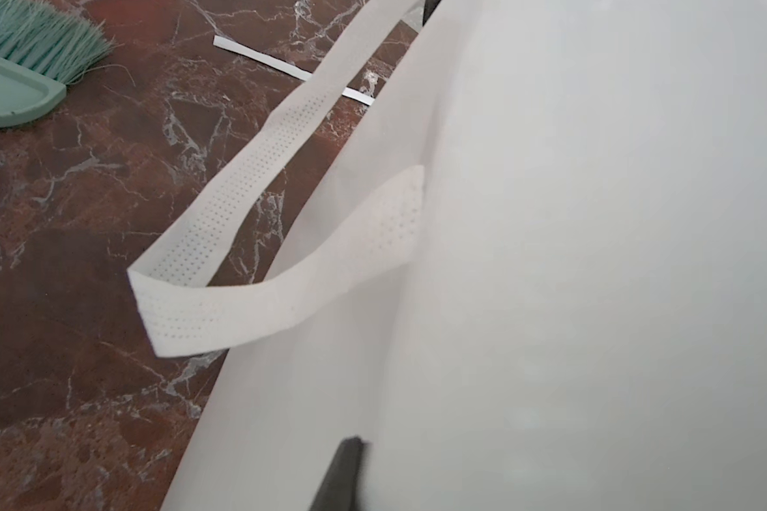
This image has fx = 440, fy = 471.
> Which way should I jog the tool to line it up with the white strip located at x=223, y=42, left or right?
Confirmed: left.
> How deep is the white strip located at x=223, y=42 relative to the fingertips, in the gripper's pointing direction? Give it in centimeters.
About 37.2 cm.
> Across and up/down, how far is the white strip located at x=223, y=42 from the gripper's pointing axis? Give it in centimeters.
Shift 16.2 cm to the left and 3.6 cm up.
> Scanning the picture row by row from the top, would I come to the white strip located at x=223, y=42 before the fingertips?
Yes.
